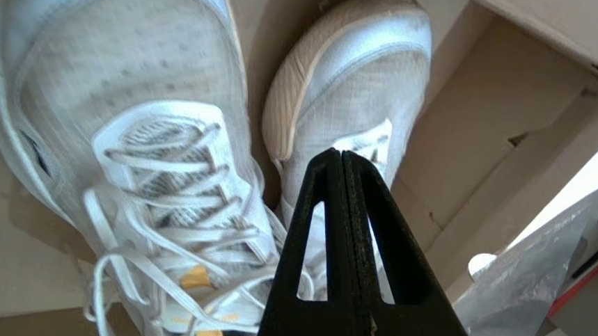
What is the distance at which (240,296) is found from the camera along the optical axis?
184 millimetres

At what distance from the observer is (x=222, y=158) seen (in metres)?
0.167

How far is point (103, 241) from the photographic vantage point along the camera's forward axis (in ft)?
0.545

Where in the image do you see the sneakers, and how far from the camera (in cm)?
(134, 102), 15.0 cm

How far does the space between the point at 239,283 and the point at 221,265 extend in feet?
0.034

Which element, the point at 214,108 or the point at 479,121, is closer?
the point at 214,108

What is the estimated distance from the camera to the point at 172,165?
16.0 cm

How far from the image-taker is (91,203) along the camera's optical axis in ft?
0.523

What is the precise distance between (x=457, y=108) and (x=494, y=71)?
35mm

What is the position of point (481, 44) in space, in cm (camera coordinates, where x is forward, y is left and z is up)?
(32.3, -12.5, 8.6)

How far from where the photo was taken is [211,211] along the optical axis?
0.174 meters

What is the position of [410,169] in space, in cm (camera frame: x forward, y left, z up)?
(34.8, -8.2, -0.1)

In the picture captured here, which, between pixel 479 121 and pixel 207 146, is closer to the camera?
pixel 207 146

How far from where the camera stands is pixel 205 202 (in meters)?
0.171

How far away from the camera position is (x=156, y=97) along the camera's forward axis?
5.96 inches

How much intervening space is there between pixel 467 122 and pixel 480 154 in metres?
0.026

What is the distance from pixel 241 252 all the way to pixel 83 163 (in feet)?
0.226
